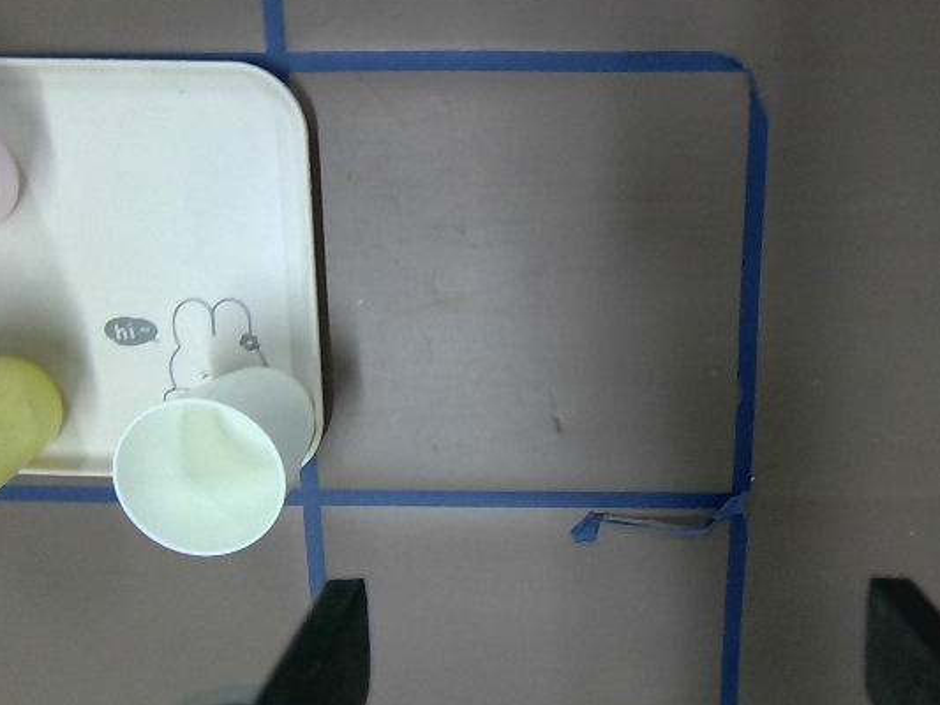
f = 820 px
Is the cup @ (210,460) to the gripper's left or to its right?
Should be left.
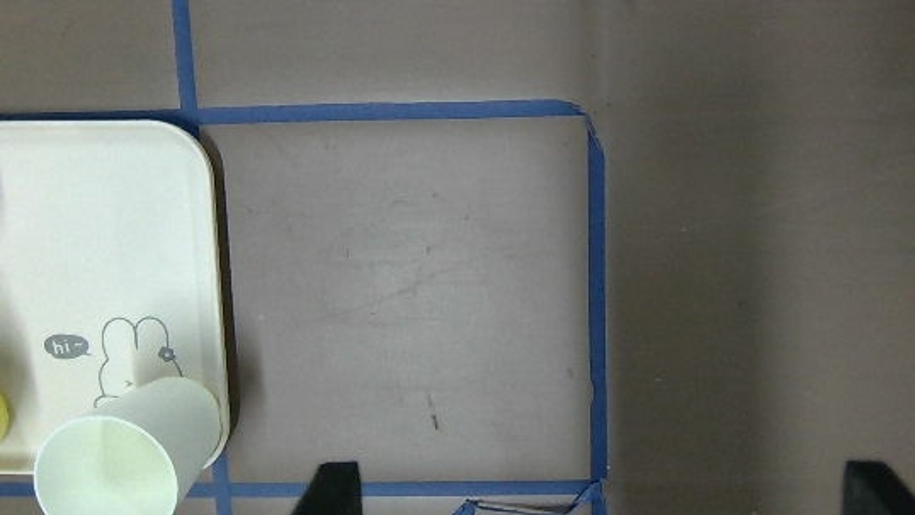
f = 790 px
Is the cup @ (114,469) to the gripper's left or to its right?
Should be left.
